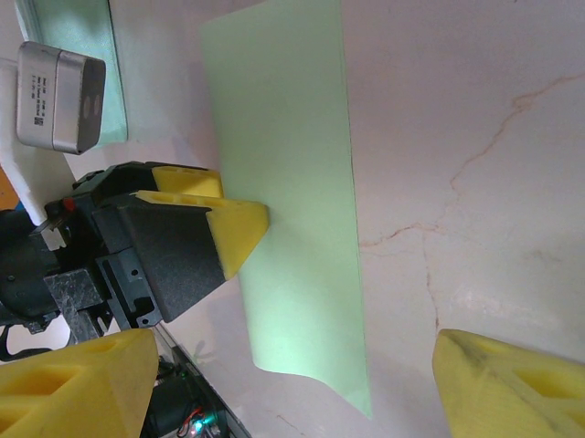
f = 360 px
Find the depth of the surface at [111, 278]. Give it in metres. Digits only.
0.160

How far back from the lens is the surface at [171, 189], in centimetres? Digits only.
22.2

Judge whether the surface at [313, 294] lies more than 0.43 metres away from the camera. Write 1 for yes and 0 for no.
0

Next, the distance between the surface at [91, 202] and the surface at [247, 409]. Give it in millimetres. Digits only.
262

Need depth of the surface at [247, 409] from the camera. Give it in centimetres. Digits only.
34.0

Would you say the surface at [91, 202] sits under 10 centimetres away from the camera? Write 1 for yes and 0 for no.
0

